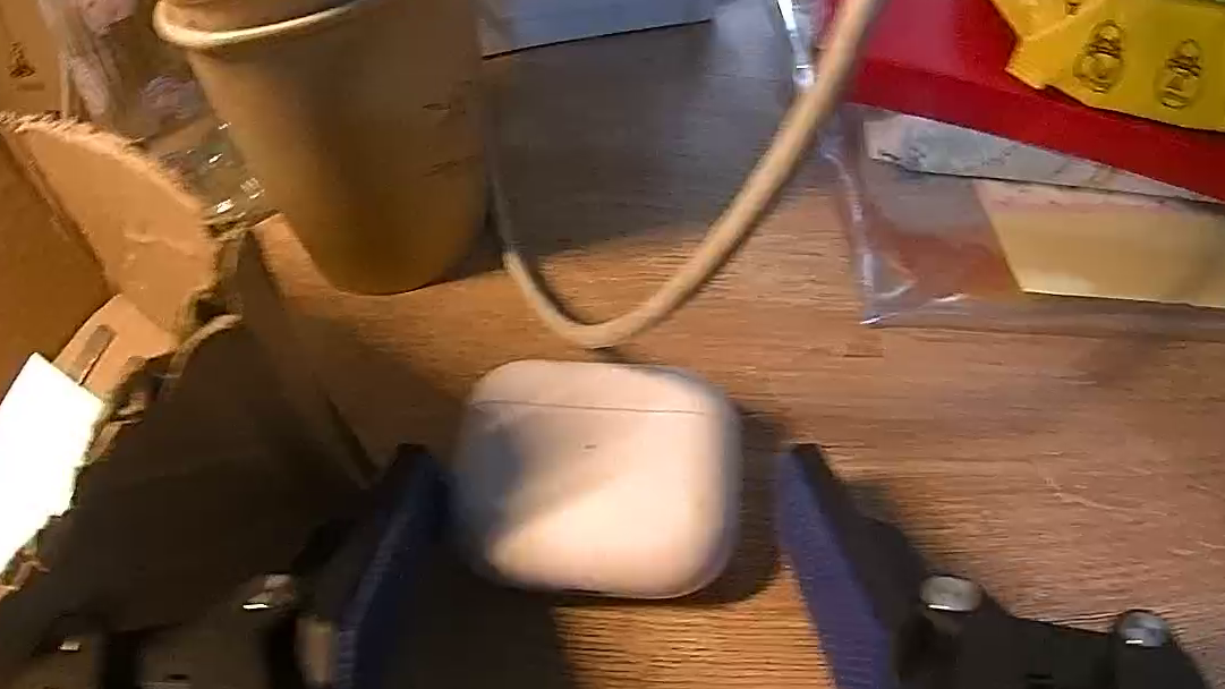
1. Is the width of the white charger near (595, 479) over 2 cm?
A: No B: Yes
B
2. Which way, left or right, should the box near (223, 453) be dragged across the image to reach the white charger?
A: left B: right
B
